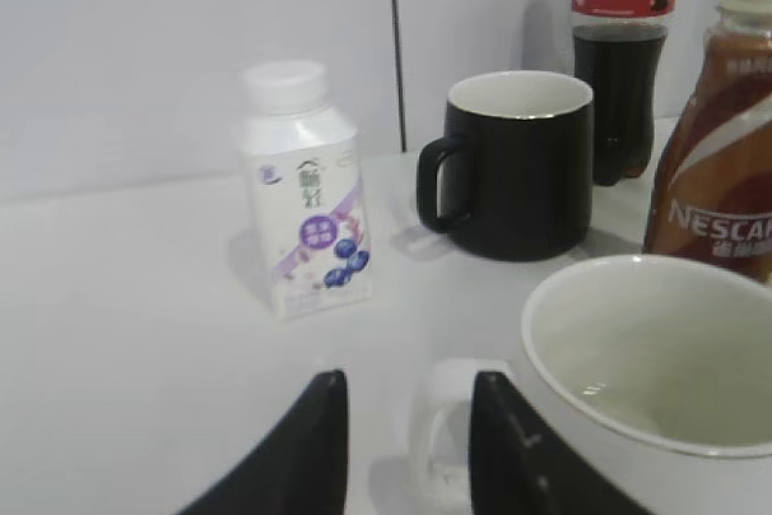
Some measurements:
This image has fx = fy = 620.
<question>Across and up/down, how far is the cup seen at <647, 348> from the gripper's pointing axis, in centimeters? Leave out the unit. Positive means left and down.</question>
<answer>(-8.4, 3.6)</answer>
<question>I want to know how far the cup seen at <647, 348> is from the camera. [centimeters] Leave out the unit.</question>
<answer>21.4</answer>
